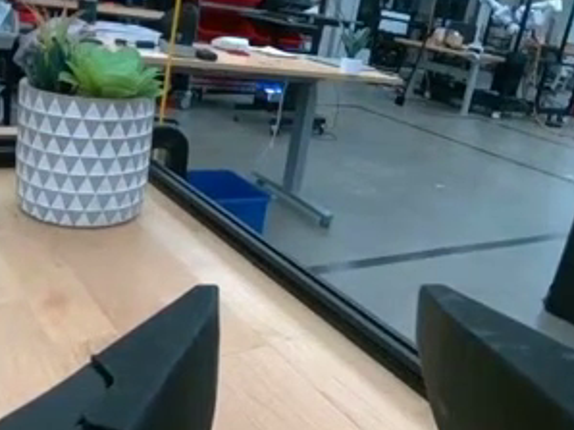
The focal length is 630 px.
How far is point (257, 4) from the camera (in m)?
4.40
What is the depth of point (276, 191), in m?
3.23
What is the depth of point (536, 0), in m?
5.06
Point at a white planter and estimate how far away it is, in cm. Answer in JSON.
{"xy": [83, 134], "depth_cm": 56.2}
